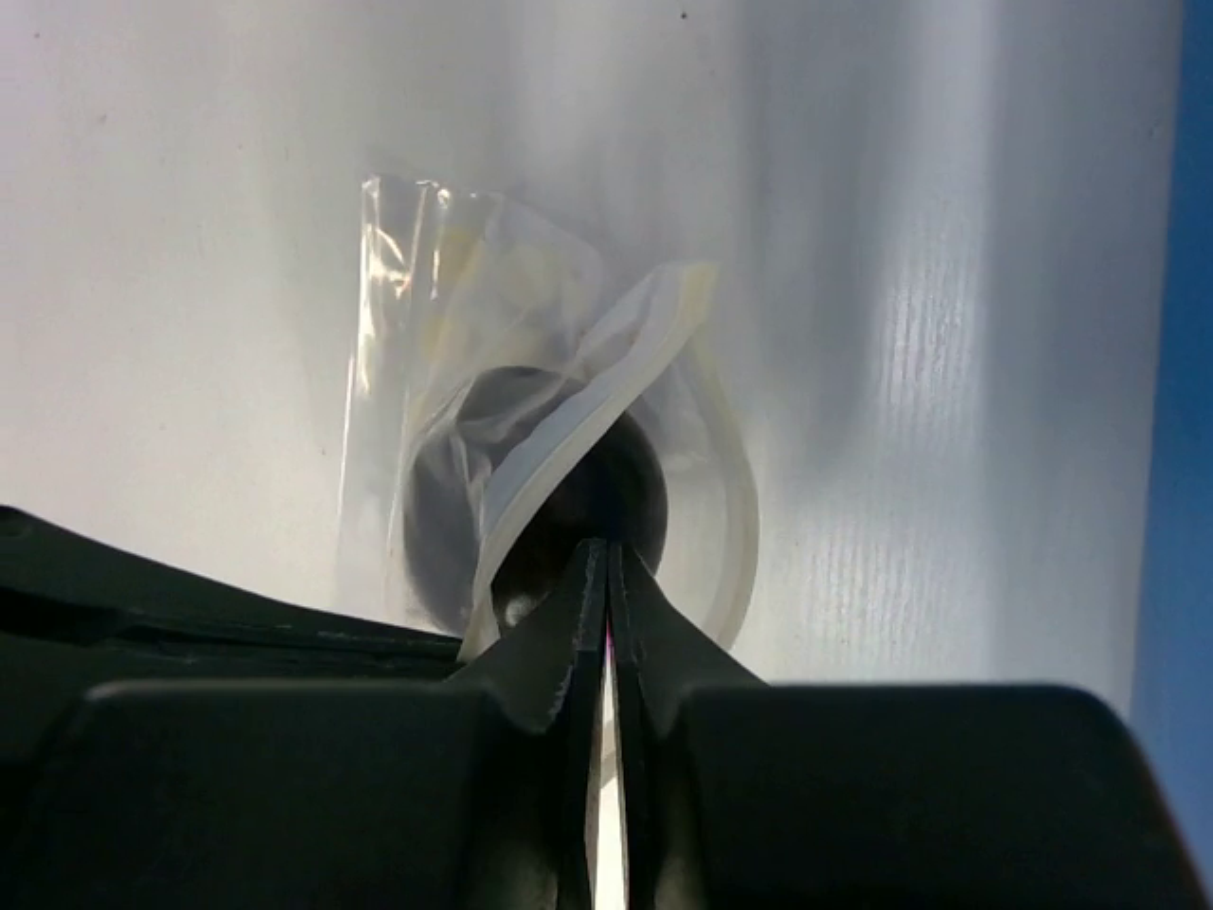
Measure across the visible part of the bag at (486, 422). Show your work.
True span ~ 12.5 cm
Opposite edges: (348, 413), (740, 441)
Span in pixels = sqrt((740 - 348)**2 + (441 - 413)**2) = 393 px
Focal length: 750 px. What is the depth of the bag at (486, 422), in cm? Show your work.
Distance from the camera = focal length * true span / span in pixels = 750 * 12.5 / 393 = 23.9 cm
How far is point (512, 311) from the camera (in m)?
0.215
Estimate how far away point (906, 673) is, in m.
0.216
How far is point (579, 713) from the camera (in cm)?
7.1
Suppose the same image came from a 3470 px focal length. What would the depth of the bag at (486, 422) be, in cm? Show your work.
Distance from the camera = focal length * true span / span in pixels = 3470 * 12.5 / 393 = 110.4 cm
